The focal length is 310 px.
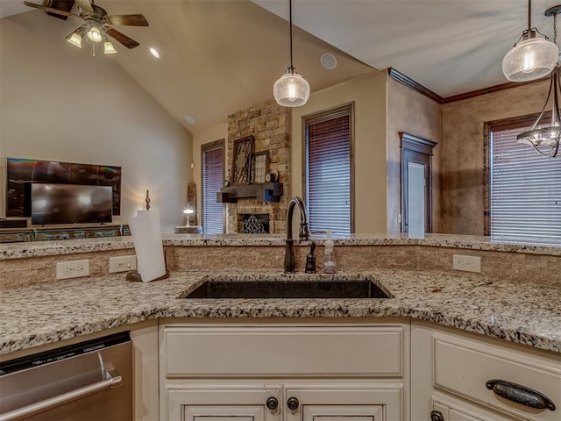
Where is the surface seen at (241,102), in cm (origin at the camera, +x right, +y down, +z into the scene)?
(-65, -181, 525)

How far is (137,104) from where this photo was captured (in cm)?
639

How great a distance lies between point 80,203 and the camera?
5.51 meters

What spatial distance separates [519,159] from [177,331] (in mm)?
4441

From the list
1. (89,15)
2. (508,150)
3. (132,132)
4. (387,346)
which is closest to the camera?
(387,346)

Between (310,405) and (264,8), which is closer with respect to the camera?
(310,405)

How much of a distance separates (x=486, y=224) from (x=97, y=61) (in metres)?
7.04

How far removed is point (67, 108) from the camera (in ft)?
18.2

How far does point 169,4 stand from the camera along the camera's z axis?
4043 mm

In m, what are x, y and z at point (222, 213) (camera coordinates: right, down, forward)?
(-1.17, 0.06, 6.31)

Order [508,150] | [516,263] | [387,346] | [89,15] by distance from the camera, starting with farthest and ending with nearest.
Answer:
1. [508,150]
2. [89,15]
3. [516,263]
4. [387,346]

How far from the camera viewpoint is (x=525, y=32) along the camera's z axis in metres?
1.78

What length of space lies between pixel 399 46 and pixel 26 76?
5705mm

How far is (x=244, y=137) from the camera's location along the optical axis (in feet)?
17.7

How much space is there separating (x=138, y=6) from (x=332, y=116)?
3.18 m

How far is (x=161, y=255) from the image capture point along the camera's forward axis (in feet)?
4.71

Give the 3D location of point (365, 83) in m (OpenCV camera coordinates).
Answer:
(1.02, -1.52, 3.76)

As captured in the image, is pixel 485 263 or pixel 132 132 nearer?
pixel 485 263

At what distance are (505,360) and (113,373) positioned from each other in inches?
44.2

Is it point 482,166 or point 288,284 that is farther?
point 482,166

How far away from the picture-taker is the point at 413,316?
100cm

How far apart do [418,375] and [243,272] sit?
2.82 ft

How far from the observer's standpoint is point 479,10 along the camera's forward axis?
8.25 ft
